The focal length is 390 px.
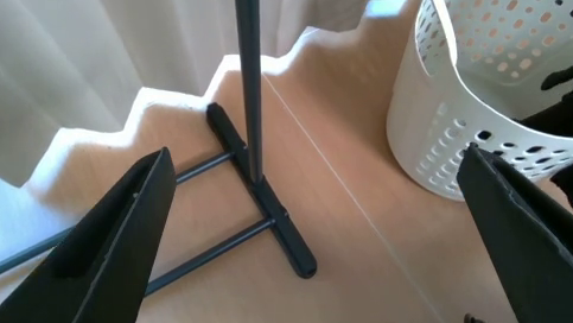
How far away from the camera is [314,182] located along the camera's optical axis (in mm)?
799

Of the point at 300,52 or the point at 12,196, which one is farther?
the point at 300,52

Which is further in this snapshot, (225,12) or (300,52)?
(300,52)

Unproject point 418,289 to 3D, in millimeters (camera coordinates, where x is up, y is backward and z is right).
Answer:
(-238, -712, 246)

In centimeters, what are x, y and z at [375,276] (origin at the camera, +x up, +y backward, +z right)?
(-21.5, -72.0, 16.7)

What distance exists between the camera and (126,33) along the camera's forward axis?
0.690 metres

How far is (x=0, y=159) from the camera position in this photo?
26.01 inches

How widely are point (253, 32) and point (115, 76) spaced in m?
0.440

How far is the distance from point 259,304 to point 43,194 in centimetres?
47.4

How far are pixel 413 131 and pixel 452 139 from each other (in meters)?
0.090

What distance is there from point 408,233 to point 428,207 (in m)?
0.074

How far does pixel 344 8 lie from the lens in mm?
885

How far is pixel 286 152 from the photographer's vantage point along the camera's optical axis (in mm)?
826

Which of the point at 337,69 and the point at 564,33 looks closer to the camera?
the point at 564,33

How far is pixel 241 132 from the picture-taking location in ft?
2.764

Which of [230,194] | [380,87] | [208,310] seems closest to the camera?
[208,310]

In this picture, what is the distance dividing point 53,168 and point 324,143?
0.555m

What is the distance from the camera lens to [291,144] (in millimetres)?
835

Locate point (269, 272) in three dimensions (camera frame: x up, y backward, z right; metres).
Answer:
(-0.205, -0.714, -0.030)

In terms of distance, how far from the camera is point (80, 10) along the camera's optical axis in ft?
1.964

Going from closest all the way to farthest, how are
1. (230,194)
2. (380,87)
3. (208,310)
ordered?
(208,310) → (230,194) → (380,87)

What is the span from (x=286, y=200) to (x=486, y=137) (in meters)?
0.383

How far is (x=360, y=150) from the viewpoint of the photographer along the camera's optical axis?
0.837 m
